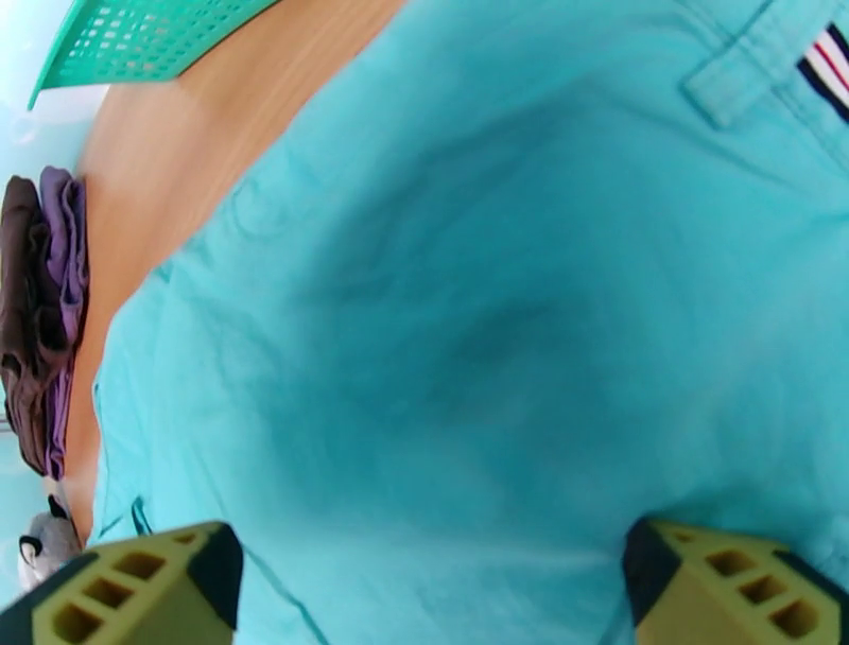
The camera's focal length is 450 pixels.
Input: Could you work out how far sideways the hand needs to shift to line up with the purple cloth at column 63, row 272?
Output: Lining my fingers up with the purple cloth takes a sideways move of 12.8 inches left.
Input: How far to go forward till I'm level with the purple cloth?
Output: Counting only the direction the gripper points, the purple cloth is ahead of the jaw tips by 8.3 inches.
